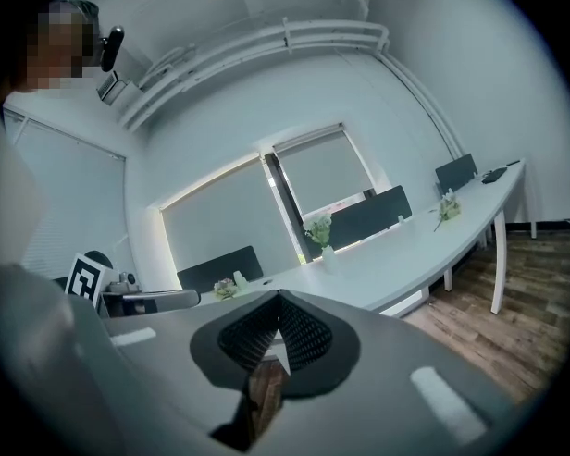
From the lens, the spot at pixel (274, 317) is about 10 cm away.
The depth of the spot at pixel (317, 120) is 99 cm.
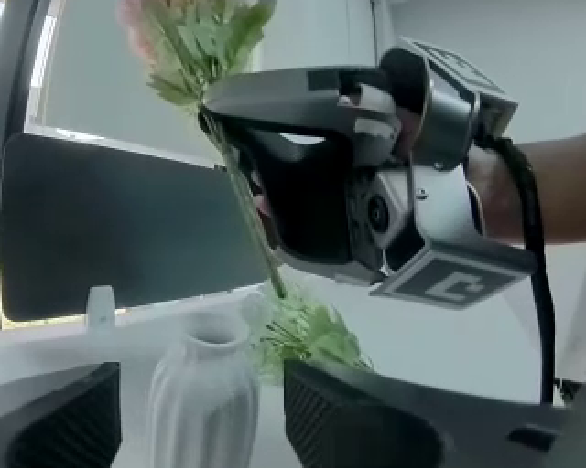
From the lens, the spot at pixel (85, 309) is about 30 cm away.
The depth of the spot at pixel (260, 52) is 95 cm.
